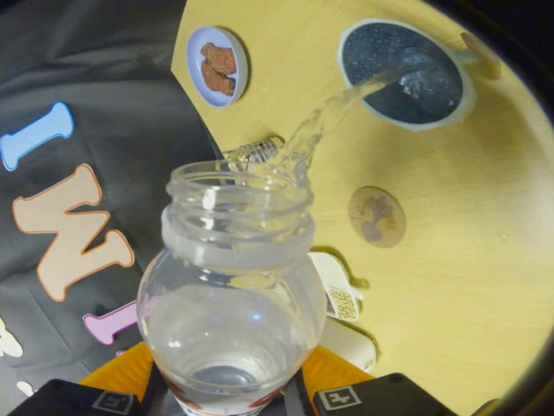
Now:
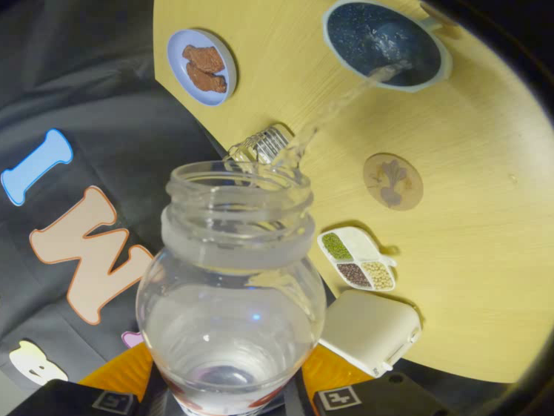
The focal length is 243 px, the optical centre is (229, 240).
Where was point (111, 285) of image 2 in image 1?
[82, 265]
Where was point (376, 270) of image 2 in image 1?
[343, 299]
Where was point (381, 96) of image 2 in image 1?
[384, 128]
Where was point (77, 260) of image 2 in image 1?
[54, 234]
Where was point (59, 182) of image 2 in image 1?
[53, 155]
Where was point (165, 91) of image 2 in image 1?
[177, 84]
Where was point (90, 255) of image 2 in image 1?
[68, 232]
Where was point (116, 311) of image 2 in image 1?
[82, 292]
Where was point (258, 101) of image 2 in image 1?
[261, 110]
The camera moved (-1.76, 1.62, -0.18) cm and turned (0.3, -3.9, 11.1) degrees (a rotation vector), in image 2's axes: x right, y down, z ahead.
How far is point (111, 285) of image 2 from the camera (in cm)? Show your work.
In image 1: (82, 265)
Lens distortion: too large to triangulate
Depth by eye ≈ 61.8 cm
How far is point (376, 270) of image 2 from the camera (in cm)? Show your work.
In image 1: (343, 299)
Lens distortion: too large to triangulate
Depth by eye ≈ 35.2 cm
